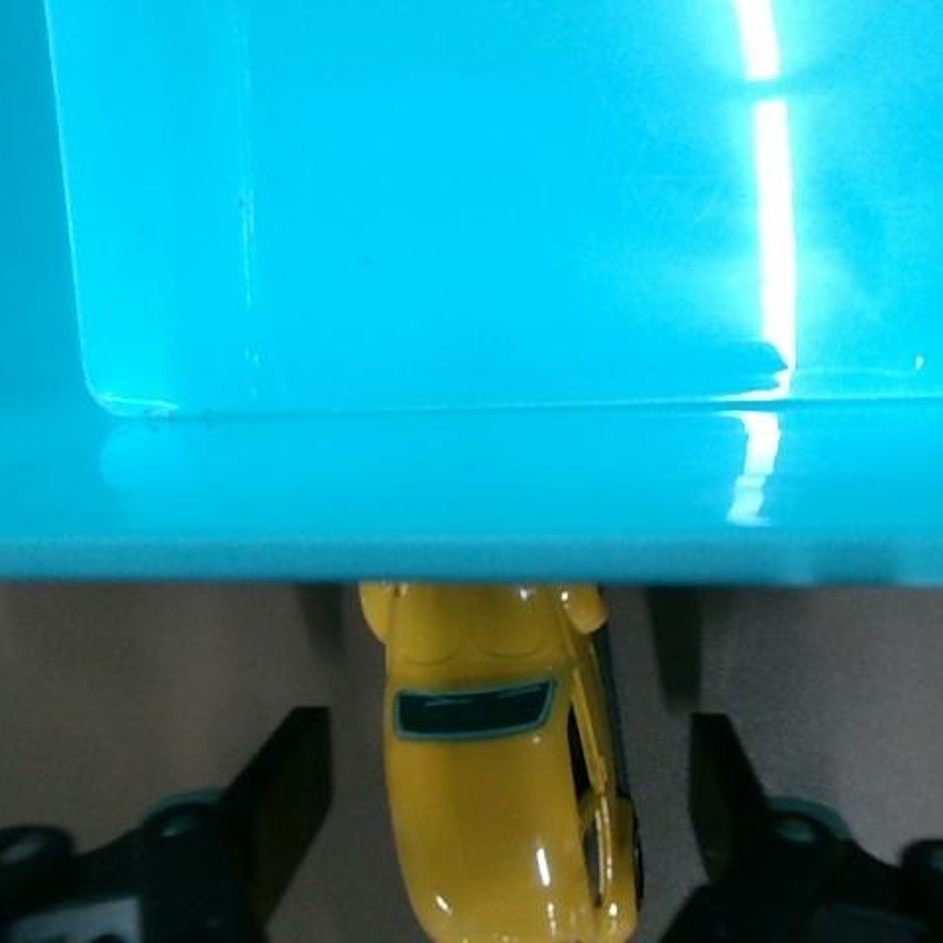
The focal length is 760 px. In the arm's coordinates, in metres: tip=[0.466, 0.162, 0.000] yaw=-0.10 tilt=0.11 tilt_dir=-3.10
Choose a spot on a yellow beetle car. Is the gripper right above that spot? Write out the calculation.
Yellow beetle car: at (503, 776)
Where the gripper would land: (510, 767)
Offset right in the picture ~ 0.004 m
Offset up in the picture ~ 0.011 m
Picture right, in the arm's axes = (cos(yaw), sin(yaw)) = (cos(-0.10), sin(-0.10)) = (0.995, -0.100)
Picture up, in the arm's axes = (-sin(yaw), cos(yaw)) = (0.100, 0.995)
Move = offset right * picture right + offset up * picture up = 0.004 * (0.995, -0.100) + 0.011 * (0.100, 0.995) = (0.005, 0.011) m
Goal = tip + move = (0.466, 0.162) + (0.005, 0.011) = (0.471, 0.173) m
Length of the move = sqrt(0.005**2 + 0.011**2) = 0.012 m
Lined up (within 0.02 m)? 0.012 < 0.02, so yes
